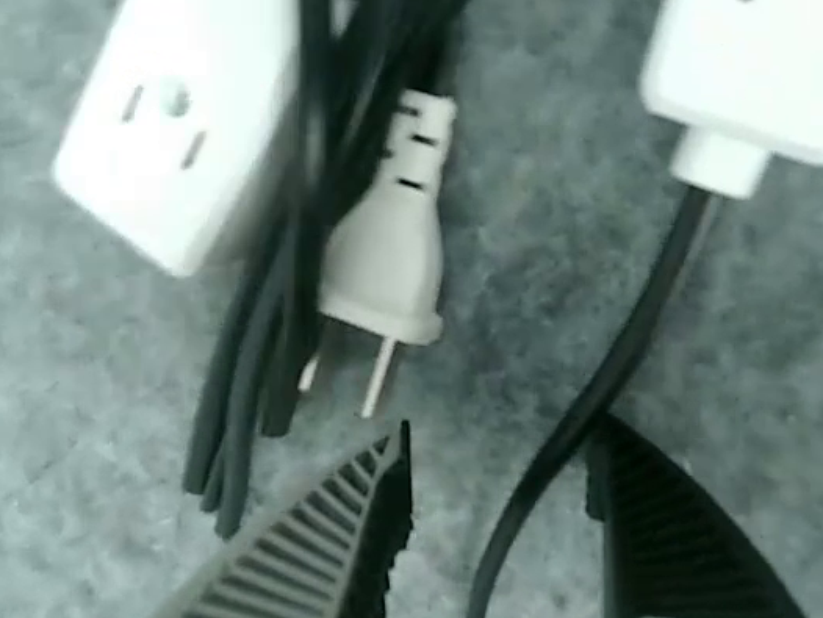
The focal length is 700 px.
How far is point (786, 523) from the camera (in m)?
0.12
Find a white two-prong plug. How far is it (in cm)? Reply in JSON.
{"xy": [384, 255], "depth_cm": 11.8}
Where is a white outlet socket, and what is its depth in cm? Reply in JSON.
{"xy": [165, 124], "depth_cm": 11.1}
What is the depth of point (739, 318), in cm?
11.5
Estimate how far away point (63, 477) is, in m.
0.17
